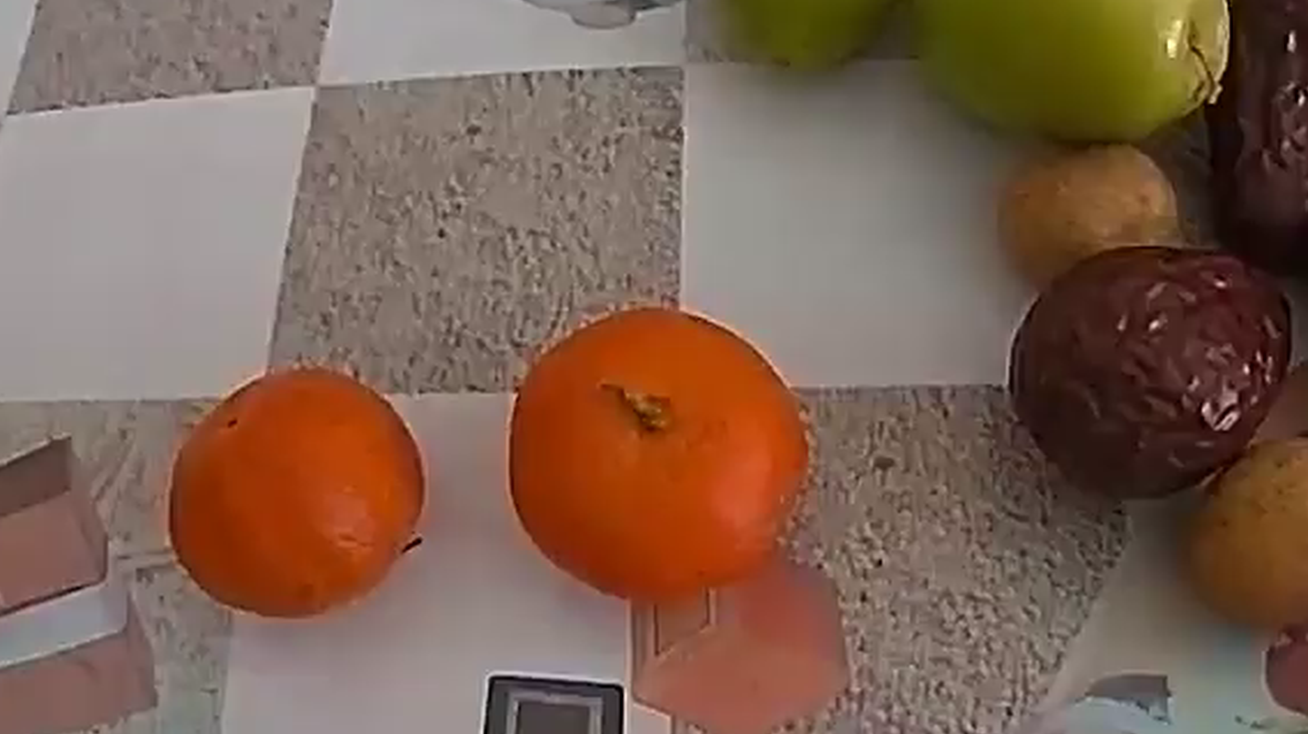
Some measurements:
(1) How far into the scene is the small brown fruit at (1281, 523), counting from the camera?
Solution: Roughly 177 mm
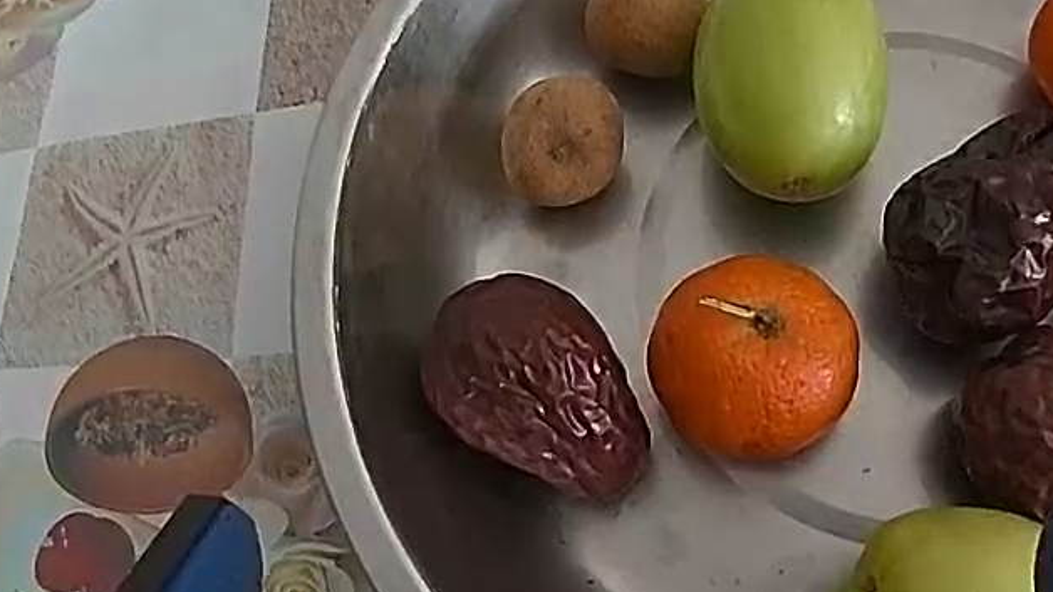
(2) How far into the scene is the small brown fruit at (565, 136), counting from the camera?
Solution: Roughly 203 mm
